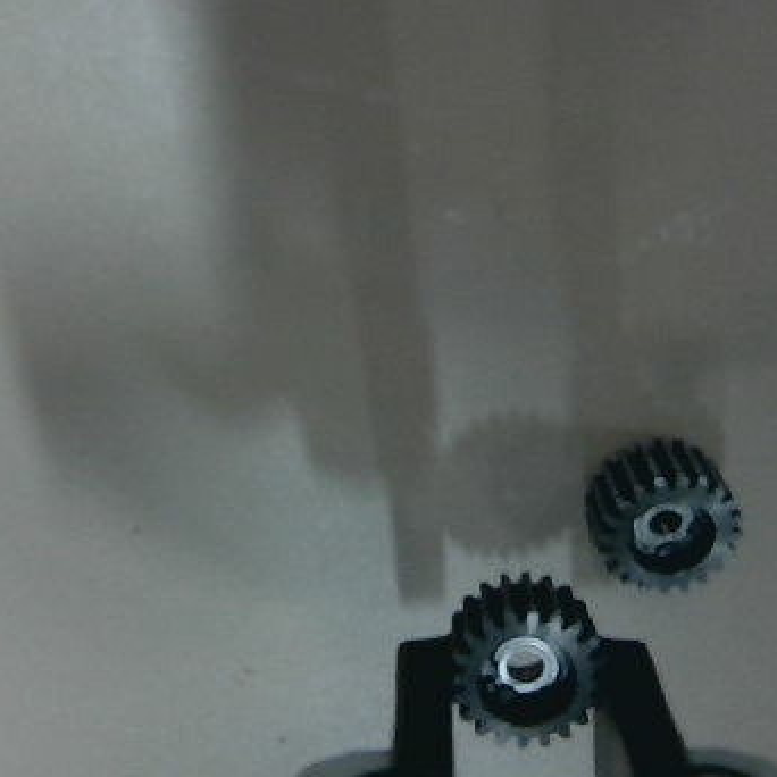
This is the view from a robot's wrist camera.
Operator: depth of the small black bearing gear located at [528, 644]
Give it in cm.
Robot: I'd estimate 15.1 centimetres.
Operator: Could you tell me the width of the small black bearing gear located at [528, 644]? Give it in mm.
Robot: Around 20 millimetres across.
